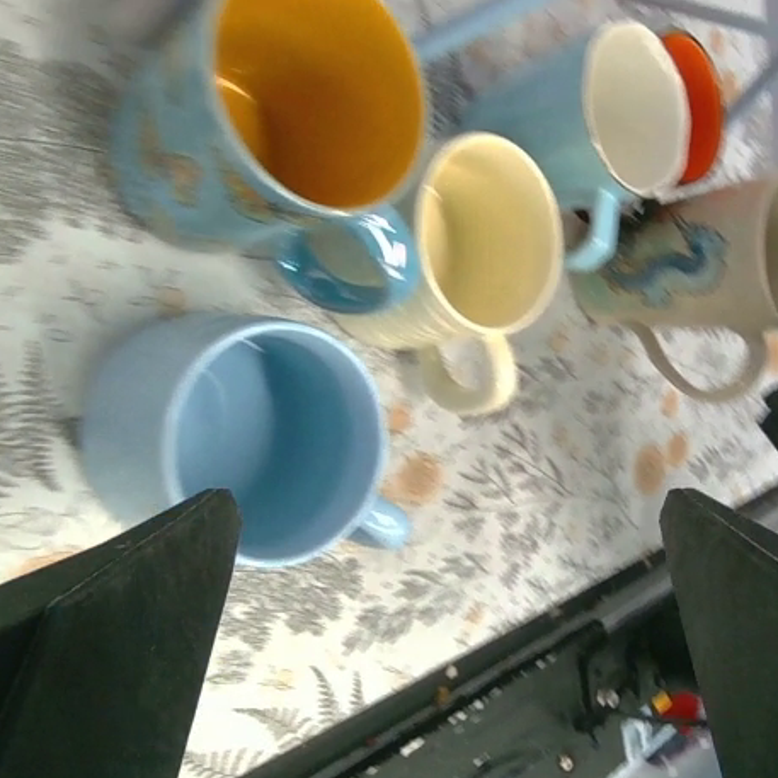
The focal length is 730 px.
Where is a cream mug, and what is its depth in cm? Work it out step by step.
Location: (479, 208)
Opposite edges: (420, 361), (533, 163)
Size in the image = √((533 − 420)² + (361 − 163)²) = 228 px
Physical size ≈ 11.7 cm
Depth = focal length × physical size / size in the image = 730 × 11.7 / 228 = 37.5 cm
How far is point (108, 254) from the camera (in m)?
0.31
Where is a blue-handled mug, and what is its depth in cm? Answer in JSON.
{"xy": [268, 121], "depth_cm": 33.3}
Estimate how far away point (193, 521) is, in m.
0.12
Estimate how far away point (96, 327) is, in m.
0.30
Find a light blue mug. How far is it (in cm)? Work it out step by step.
Location: (549, 109)
Opposite edges: (542, 58), (645, 196)
Size in the image = √((645 − 542)² + (196 − 58)²) = 172 px
Physical size ≈ 8.4 cm
Depth = focal length × physical size / size in the image = 730 × 8.4 / 172 = 35.7 cm
